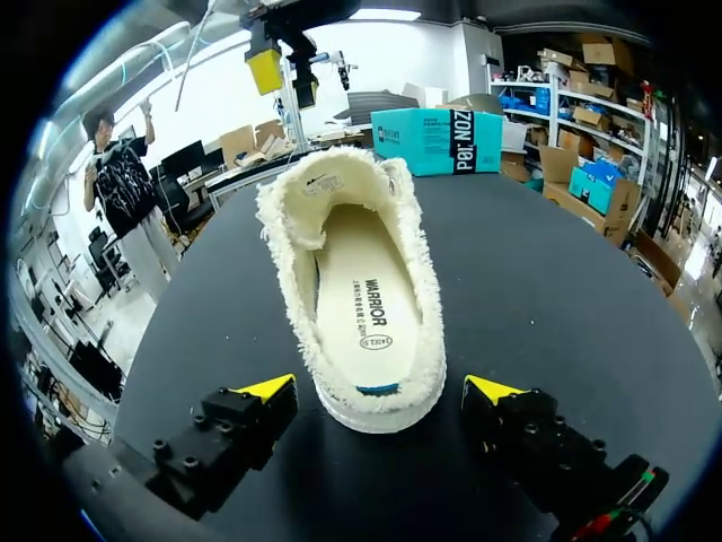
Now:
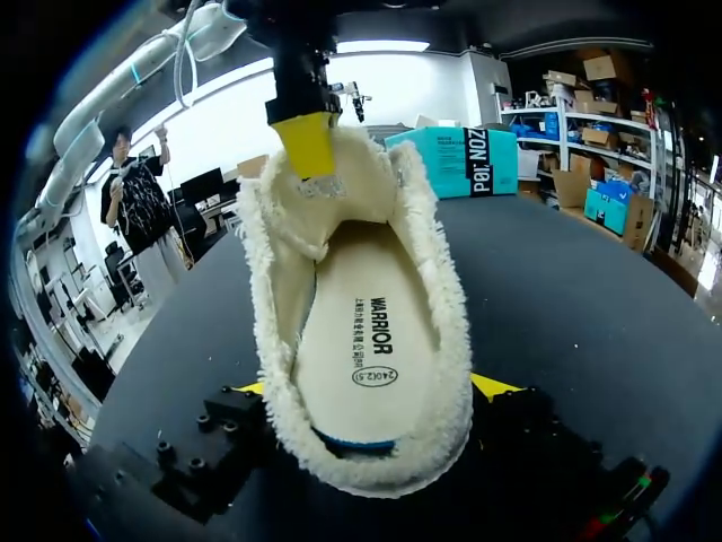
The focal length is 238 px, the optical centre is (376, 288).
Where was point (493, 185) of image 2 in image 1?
[476, 164]
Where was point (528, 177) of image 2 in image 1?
[514, 149]
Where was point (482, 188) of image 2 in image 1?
[465, 166]
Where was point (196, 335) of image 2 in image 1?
[210, 317]
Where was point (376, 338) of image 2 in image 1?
[373, 313]
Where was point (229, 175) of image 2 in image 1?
[211, 146]
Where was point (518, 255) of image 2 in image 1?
[492, 238]
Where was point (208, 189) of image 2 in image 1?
[189, 162]
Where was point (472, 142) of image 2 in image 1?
[457, 124]
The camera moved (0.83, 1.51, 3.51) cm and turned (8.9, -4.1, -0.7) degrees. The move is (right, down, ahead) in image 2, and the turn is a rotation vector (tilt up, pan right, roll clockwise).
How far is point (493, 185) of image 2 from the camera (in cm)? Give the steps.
Same point in image 1: (476, 164)
Lens distortion: too large to triangulate
Depth by eye ≈ 42.1 cm
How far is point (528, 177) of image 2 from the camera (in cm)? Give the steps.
Same point in image 1: (514, 149)
Lens distortion: too large to triangulate
Depth by eye ≈ 152.8 cm
